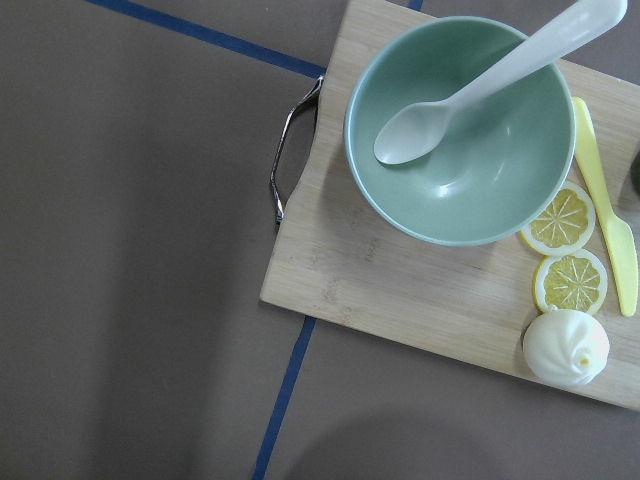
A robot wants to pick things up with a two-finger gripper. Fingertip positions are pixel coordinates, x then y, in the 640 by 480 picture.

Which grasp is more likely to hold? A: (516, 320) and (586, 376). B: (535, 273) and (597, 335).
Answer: A

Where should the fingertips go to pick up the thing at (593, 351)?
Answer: [[527, 390], [584, 296]]

